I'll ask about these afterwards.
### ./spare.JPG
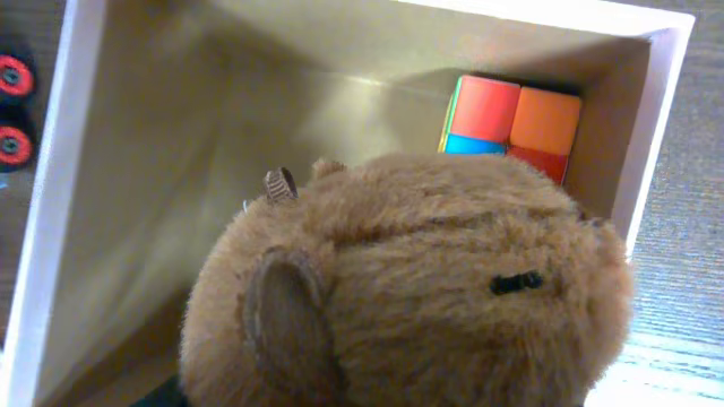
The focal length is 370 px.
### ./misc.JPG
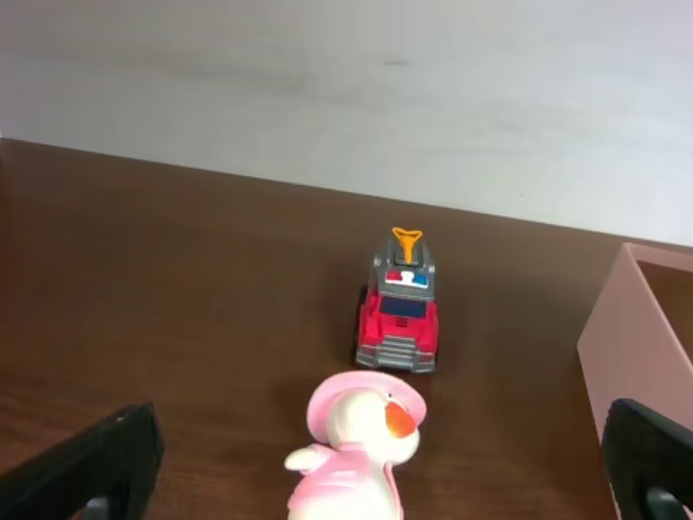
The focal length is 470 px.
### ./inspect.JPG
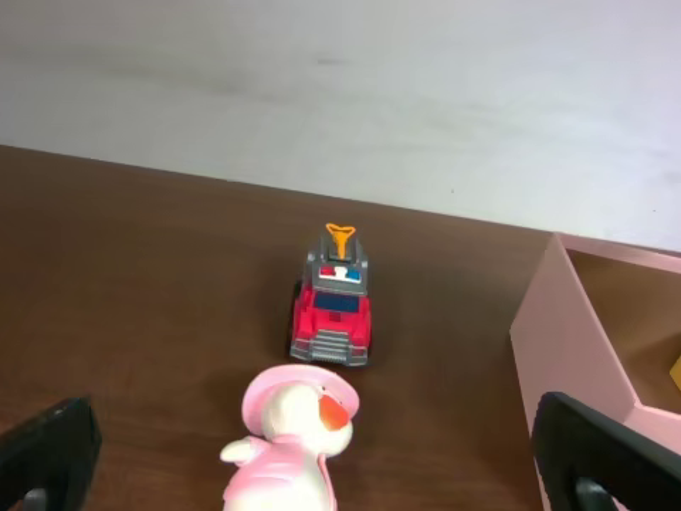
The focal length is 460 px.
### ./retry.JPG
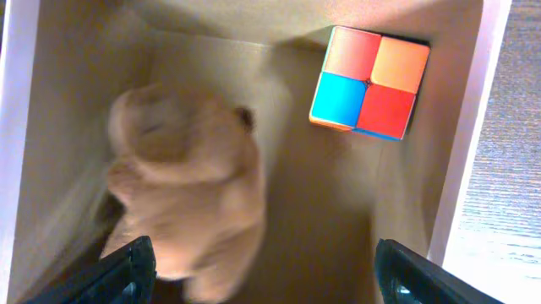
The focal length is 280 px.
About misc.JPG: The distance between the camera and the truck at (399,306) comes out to 0.32 meters.
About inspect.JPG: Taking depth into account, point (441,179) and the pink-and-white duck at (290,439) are 0.45 meters apart.
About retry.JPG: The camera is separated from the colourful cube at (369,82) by 0.14 meters.
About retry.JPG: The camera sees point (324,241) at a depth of 0.20 meters.
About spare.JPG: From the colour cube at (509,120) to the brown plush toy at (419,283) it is 0.12 meters.
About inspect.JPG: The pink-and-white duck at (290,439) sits 0.23 meters from the camera.
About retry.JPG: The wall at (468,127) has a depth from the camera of 0.10 meters.
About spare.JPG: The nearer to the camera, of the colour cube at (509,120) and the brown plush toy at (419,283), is the brown plush toy.
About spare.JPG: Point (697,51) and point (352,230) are 0.23 meters apart.
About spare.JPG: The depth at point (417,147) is 0.21 meters.
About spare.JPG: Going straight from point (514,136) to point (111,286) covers 0.19 meters.
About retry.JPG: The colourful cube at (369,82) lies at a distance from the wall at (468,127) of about 0.06 meters.
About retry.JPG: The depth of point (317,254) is 0.20 meters.
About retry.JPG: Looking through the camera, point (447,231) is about 0.10 meters away.
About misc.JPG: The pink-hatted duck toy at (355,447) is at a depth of 0.23 meters.
